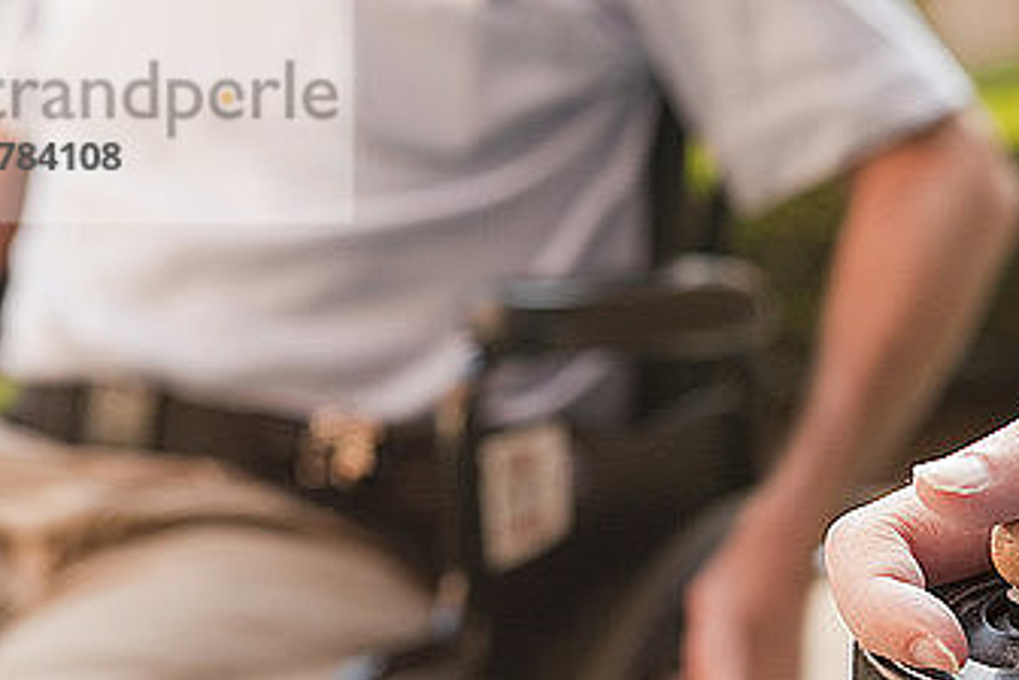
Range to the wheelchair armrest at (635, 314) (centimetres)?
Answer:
217
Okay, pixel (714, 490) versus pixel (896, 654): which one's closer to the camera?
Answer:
pixel (896, 654)
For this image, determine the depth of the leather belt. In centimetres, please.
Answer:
231
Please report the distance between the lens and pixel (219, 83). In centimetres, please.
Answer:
231
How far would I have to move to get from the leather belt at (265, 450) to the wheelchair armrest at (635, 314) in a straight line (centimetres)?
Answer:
29
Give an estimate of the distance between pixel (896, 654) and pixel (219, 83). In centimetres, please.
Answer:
114
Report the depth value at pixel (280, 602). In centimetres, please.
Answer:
220
